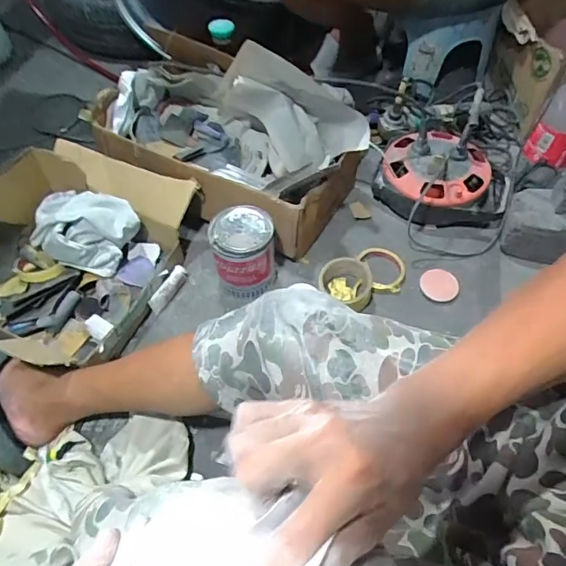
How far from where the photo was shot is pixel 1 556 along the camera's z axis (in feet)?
1.79

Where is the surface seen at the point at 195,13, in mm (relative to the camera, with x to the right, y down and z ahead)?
(-179, -553, 944)

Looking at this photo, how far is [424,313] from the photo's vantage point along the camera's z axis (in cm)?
81.7

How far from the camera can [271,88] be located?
78.7 cm

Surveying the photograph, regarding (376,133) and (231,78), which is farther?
(376,133)

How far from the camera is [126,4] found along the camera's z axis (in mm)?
1082

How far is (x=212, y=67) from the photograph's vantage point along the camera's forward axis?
88.7cm

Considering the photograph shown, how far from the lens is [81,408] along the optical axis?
2.124 feet

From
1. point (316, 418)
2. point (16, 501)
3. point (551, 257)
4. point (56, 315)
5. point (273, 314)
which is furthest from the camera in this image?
point (551, 257)

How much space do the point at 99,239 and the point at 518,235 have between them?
0.74 meters

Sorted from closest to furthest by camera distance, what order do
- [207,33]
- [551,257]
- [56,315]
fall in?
[56,315]
[551,257]
[207,33]

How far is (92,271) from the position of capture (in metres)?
0.79

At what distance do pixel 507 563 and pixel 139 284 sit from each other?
2.137 feet

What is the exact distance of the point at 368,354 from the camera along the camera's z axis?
1.483 ft

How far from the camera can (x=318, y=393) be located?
45.6 cm

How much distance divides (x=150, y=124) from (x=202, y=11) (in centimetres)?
25.2

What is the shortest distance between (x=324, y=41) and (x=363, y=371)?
0.82 metres

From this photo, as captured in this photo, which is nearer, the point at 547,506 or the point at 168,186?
the point at 547,506

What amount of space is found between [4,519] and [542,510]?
1.986 feet

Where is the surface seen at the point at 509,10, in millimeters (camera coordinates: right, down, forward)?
(458, -553, 933)

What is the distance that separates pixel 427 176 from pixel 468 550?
2.168ft

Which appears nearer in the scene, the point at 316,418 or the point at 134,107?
the point at 316,418

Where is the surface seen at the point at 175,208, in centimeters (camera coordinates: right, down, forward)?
(-18.9, -13.0, 80.7)
